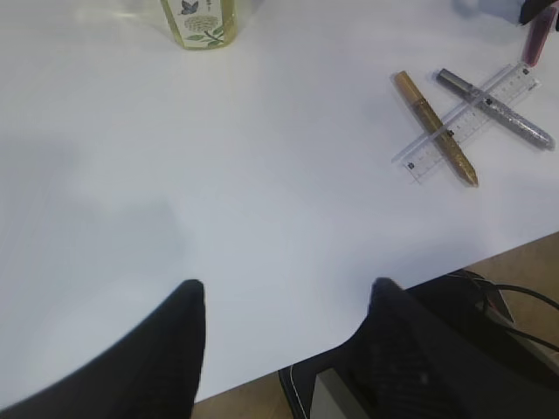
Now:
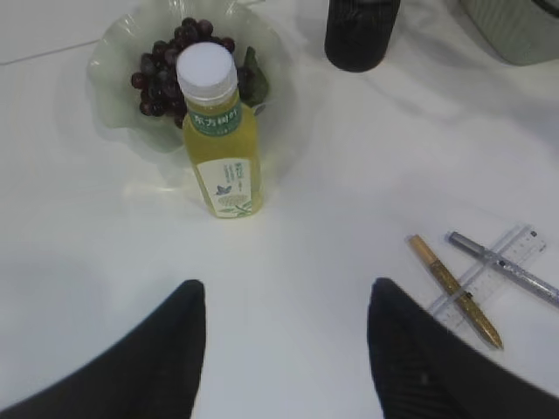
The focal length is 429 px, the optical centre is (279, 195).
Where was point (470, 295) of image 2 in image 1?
[451, 133]
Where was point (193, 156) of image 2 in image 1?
out of view
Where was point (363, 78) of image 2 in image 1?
out of view
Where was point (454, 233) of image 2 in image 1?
[443, 70]
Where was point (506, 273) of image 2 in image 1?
[491, 112]
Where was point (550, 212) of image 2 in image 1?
[546, 49]
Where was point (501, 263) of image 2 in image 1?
[488, 101]
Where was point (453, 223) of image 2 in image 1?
[442, 64]
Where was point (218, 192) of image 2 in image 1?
[184, 10]
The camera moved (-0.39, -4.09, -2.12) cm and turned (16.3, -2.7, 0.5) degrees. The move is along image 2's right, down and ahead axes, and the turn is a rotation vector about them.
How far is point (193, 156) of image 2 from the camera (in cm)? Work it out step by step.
Same point in image 1: out of view, so can't triangulate
Depth ≈ 35.0 cm
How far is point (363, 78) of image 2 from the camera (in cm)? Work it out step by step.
Same point in image 1: out of view, so can't triangulate
Depth ≈ 54.4 cm
